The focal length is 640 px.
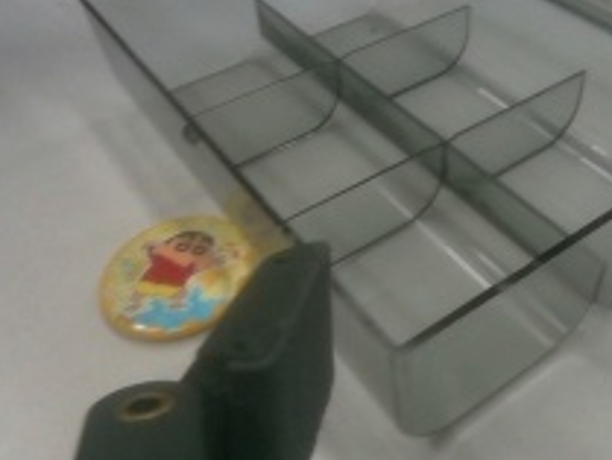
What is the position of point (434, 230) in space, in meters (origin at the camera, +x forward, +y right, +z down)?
(0.193, 0.040, 0.000)

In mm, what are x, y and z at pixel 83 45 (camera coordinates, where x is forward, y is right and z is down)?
(304, -95, -81)

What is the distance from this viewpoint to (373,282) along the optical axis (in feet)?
0.604

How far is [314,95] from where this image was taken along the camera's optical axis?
22.5cm

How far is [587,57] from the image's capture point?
0.201 m

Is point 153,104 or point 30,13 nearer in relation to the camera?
point 153,104

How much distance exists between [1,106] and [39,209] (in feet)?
0.229

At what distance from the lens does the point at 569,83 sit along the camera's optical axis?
0.650 ft

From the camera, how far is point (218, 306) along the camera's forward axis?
180mm

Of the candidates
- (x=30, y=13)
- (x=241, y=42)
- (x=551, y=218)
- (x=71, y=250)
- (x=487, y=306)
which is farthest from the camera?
(x=30, y=13)

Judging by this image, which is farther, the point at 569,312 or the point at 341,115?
the point at 341,115

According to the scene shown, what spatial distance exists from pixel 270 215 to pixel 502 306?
5.1 centimetres

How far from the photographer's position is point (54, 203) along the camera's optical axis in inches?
9.06

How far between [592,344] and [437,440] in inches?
1.96

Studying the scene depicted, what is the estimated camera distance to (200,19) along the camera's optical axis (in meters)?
0.254

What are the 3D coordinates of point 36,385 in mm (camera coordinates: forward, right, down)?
(179, -68, 41)

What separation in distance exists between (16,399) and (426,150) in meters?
0.129

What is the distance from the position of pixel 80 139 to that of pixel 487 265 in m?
0.159

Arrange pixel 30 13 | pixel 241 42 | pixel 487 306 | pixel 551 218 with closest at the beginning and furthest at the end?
pixel 487 306
pixel 551 218
pixel 241 42
pixel 30 13

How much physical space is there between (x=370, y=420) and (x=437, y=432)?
0.017m

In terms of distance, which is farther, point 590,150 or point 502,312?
point 590,150

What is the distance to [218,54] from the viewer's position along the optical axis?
10.51 inches

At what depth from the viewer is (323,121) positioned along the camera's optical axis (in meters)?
0.233
